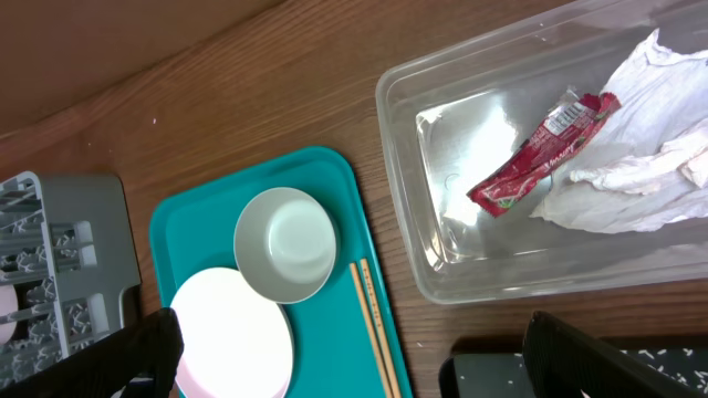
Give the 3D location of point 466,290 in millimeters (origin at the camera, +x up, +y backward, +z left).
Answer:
(-91, -351, -113)

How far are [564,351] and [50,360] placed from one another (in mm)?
724

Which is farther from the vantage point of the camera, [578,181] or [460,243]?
[460,243]

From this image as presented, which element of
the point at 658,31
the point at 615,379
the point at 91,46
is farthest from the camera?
the point at 91,46

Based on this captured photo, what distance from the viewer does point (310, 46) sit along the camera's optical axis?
1.380 ft

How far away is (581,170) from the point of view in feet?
0.97

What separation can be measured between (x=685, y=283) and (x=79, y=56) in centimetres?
69.1

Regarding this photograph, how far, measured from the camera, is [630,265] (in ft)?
0.99

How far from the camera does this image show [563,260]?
12.79 inches

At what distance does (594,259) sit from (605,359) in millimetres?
302

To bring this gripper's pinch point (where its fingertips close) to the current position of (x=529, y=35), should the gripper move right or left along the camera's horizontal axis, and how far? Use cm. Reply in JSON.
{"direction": "right", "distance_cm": 13.6}

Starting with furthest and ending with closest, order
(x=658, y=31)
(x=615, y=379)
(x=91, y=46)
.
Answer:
(x=91, y=46), (x=658, y=31), (x=615, y=379)

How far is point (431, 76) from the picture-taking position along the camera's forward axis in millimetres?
295

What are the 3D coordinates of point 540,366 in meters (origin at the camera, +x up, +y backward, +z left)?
(-0.042, -0.087, -0.047)

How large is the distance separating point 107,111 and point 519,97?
22.12 inches

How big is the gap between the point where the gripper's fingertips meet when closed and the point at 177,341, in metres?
0.05

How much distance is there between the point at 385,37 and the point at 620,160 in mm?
252

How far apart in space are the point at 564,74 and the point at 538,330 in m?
0.32

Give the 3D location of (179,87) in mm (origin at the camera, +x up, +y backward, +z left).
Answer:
(150, -487, 233)

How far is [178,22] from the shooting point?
1.407 feet

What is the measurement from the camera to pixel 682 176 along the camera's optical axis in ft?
0.93

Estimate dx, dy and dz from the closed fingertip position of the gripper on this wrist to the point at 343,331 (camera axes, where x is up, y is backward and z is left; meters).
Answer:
(-0.114, -0.303, 0.008)

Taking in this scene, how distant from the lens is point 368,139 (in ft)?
1.29

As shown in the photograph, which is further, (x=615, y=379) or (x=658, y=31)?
(x=658, y=31)

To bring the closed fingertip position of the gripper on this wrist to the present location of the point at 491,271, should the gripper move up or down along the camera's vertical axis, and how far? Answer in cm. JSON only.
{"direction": "down", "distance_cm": 3.7}

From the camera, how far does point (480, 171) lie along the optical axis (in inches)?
13.86

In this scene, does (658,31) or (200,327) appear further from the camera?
(200,327)
